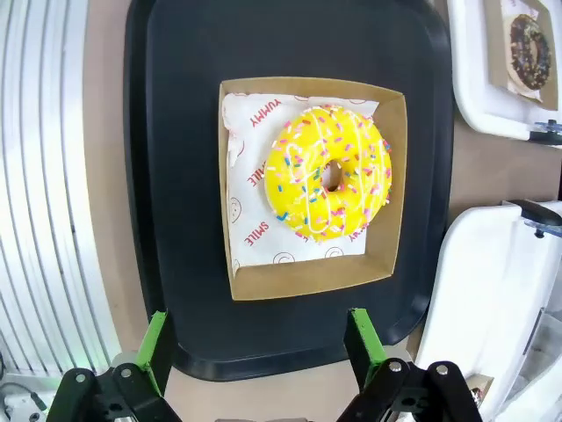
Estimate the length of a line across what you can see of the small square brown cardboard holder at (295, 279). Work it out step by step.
True size ≈ 15.3 cm
Edge pixels: (313, 78), (313, 293)
Size in the image = 293 - 78 = 215 px
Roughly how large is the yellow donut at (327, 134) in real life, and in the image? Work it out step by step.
True size ≈ 8.9 cm
Edge pixels: (323, 106), (332, 237)
Size in the image = √((332 - 323)² + (237 - 106)²) = 131 px
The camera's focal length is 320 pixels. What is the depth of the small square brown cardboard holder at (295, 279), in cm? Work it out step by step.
Distance from the camera = focal length · true size / size in the image = 320 · 15.3 / 215 = 22.8 cm
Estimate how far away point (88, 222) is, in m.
0.21
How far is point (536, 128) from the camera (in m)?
0.27
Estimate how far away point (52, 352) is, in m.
0.22
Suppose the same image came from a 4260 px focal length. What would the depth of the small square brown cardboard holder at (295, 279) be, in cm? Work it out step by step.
Distance from the camera = focal length · true size / size in the image = 4260 · 15.3 / 215 = 303.2 cm
